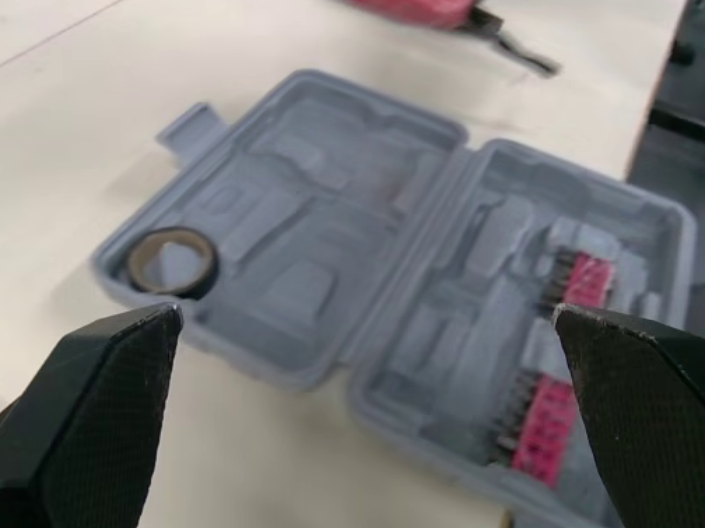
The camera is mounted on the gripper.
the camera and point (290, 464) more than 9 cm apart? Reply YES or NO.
YES

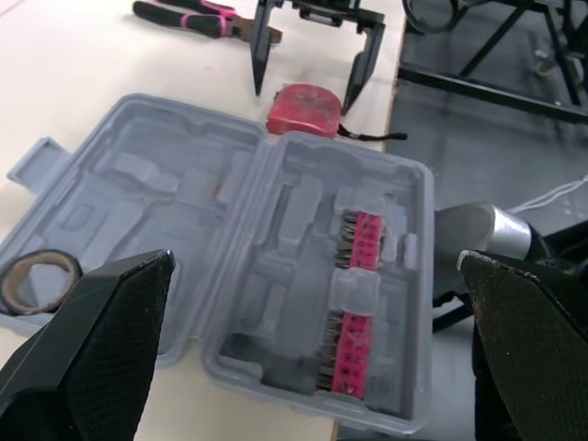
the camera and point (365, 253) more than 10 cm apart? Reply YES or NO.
YES

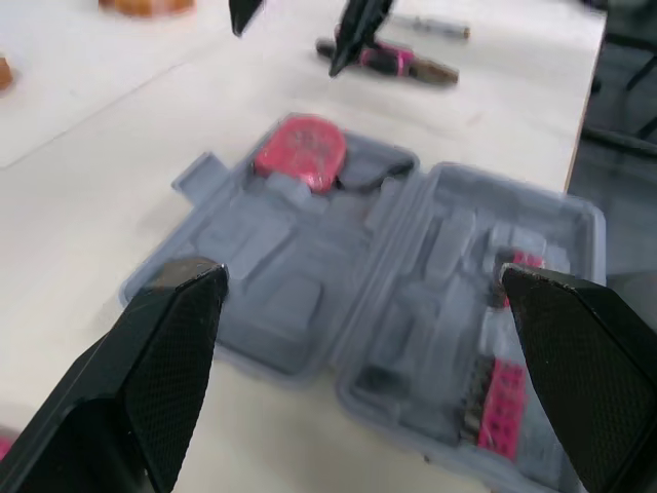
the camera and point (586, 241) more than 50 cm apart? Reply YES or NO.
NO

